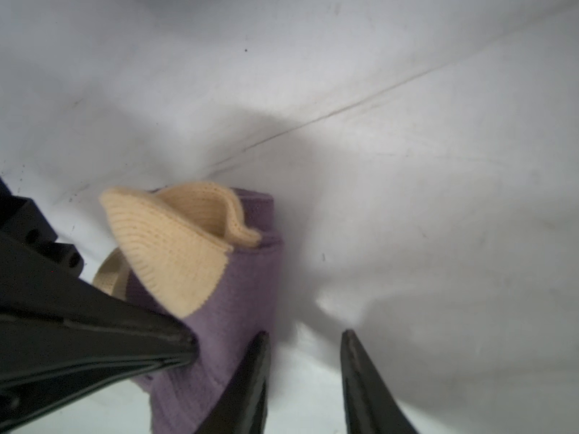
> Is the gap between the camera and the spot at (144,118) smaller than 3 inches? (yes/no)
no
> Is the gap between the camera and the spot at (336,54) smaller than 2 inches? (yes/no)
no
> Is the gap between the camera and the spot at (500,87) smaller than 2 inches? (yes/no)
no
